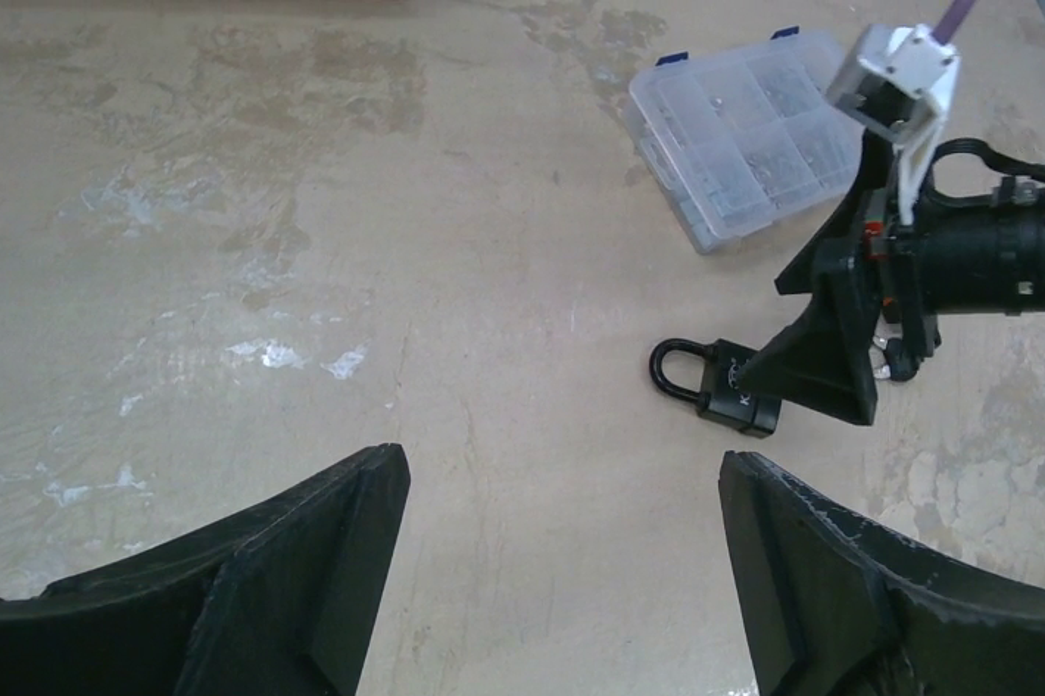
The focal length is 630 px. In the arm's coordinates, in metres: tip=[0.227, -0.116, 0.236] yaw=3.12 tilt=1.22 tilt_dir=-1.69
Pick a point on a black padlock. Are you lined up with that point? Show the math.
Black padlock: pixel (744, 411)
Going straight down, the gripper lands at: (464, 542)
Offset right in the picture ≈ 0.167 m
Offset up in the picture ≈ 0.084 m
Picture right, in the arm's axes = (cos(yaw), sin(yaw)) = (cos(3.12), sin(3.12)) = (-1.000, 0.022)
Picture up, in the arm's axes = (-sin(yaw), cos(yaw)) = (-0.022, -1.000)
Move = offset right × picture right + offset up × picture up = 0.167 × (-1.000, 0.022) + 0.084 × (-0.022, -1.000) = (-0.169, -0.080) m
New position = tip + move = (0.227, -0.116) + (-0.169, -0.080) = (0.058, -0.196) m
Distance to move = √((-0.169)² + (-0.080)²) = 0.187 m
Lined up (within 0.02 m)? 0.187 ≥ 0.02, so no
